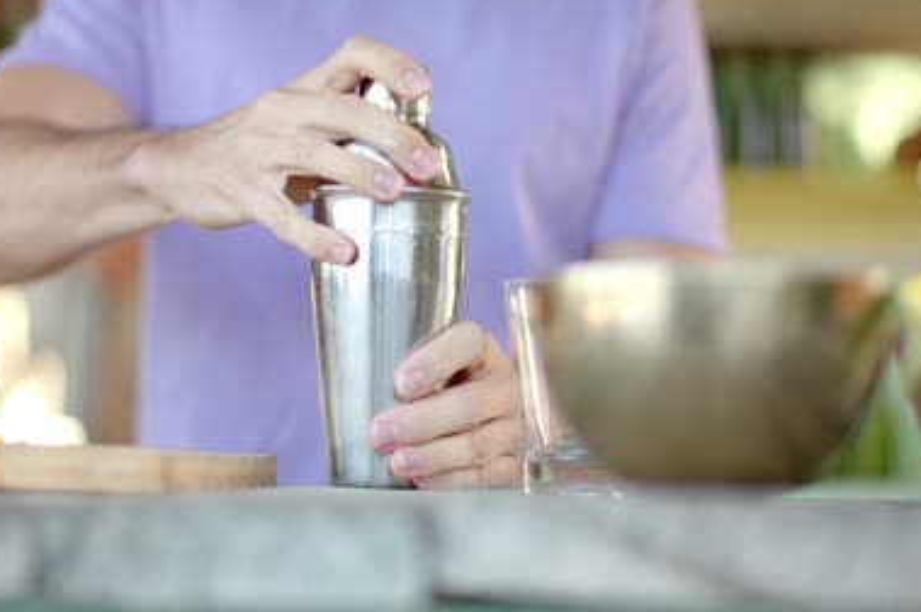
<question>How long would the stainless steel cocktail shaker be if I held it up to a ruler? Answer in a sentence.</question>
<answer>I'd guess 0.23 m.</answer>
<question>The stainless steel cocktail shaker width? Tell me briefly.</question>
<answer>Maybe 0.09 m.</answer>
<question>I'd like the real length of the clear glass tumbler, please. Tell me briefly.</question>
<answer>Somewhere around 0.13 m.</answer>
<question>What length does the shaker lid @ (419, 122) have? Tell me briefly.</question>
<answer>Maybe 0.09 m.</answer>
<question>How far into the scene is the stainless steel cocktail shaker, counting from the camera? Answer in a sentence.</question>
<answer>The stainless steel cocktail shaker sits about 1.50 m away.</answer>
